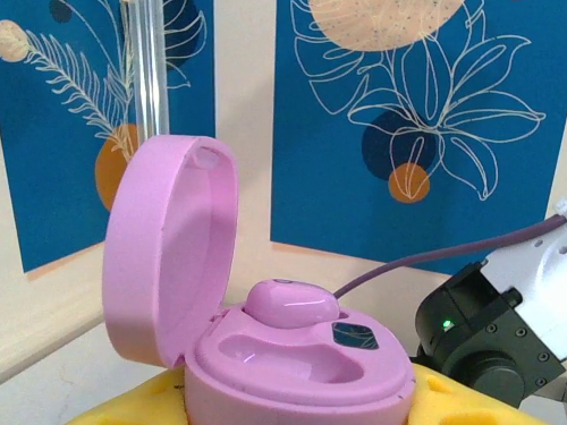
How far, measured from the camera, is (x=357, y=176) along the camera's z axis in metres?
0.698

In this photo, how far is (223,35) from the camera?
2.417ft

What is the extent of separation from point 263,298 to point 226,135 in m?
0.714

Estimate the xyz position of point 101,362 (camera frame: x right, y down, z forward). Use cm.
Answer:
(-26.7, 22.0, 64.9)

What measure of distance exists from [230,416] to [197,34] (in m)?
0.777

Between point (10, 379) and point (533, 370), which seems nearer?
point (533, 370)

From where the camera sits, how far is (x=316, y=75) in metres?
0.689

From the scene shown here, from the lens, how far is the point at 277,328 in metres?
0.085

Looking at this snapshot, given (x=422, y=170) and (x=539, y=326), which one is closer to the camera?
(x=539, y=326)

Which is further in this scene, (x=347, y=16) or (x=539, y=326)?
(x=347, y=16)

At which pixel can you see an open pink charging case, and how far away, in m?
(294,406), 0.060 m

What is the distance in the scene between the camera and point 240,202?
0.800m

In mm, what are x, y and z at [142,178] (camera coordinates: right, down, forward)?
(-22, -5, 71)

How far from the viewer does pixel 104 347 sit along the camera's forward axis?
0.684 metres

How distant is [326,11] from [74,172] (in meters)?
0.452

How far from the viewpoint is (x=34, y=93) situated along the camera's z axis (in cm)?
61.8

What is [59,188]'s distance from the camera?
674 mm

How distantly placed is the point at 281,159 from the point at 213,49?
0.702 ft
